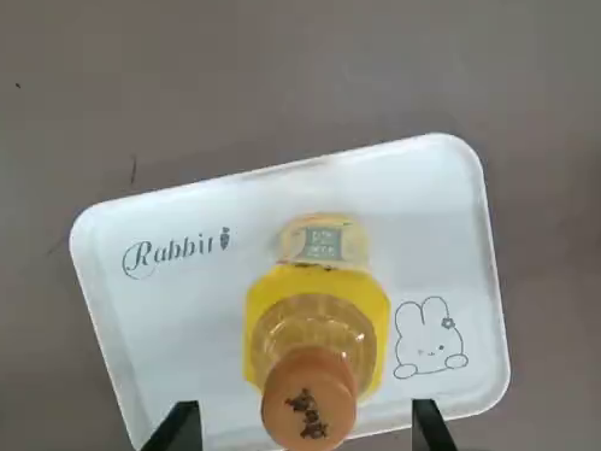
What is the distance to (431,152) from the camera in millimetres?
330

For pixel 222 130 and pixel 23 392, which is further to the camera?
pixel 23 392

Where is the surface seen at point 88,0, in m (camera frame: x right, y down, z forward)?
(-0.145, -0.154, 0.338)

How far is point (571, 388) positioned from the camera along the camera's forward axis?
353 mm

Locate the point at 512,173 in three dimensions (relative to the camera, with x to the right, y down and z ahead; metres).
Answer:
(0.156, -0.039, 0.333)

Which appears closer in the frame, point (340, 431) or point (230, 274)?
point (340, 431)

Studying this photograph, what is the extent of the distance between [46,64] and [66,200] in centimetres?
9.6

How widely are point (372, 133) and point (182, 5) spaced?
158 millimetres

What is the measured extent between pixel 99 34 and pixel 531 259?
0.35 m

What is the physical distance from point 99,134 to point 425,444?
0.32 meters

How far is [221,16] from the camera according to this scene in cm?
33.3

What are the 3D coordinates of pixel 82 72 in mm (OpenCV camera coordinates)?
(-153, -107, 346)

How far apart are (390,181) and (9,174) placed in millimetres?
281

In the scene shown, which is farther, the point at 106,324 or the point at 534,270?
the point at 106,324

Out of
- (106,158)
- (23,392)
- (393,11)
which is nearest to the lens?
(393,11)

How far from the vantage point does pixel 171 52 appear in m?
0.34

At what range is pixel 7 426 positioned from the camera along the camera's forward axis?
39.1 centimetres

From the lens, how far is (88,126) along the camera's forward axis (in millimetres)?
351

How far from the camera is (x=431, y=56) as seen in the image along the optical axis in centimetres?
32.6

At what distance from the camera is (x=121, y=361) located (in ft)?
1.22

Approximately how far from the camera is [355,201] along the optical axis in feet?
1.12

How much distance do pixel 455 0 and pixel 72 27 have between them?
0.27 meters

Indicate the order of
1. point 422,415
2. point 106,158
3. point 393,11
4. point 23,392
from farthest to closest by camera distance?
1. point 23,392
2. point 106,158
3. point 393,11
4. point 422,415
